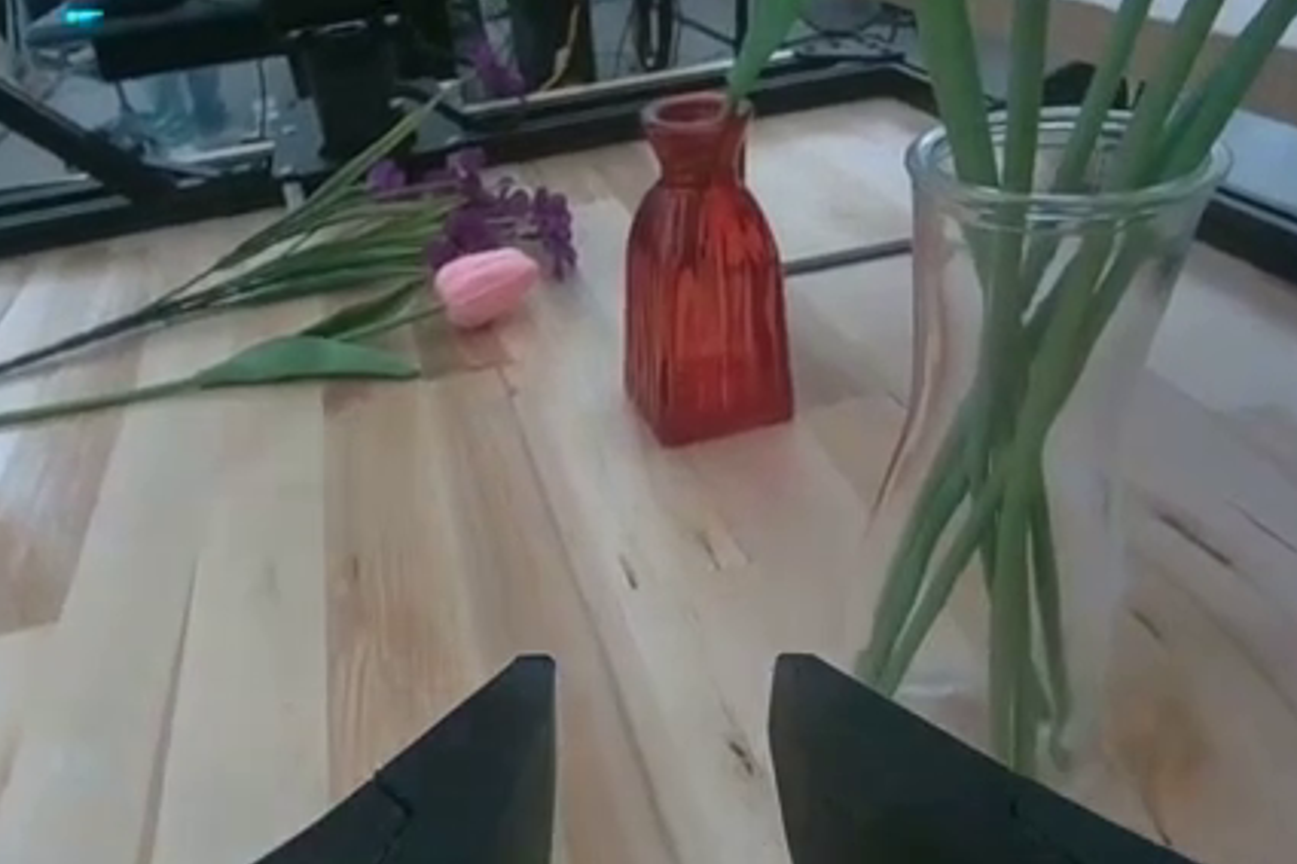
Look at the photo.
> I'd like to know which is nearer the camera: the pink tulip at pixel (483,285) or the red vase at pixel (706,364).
red vase
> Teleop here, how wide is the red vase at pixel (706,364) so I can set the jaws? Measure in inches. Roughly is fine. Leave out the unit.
2
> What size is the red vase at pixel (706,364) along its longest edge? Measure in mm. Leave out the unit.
116
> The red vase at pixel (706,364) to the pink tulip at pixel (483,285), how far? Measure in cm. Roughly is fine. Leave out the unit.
15
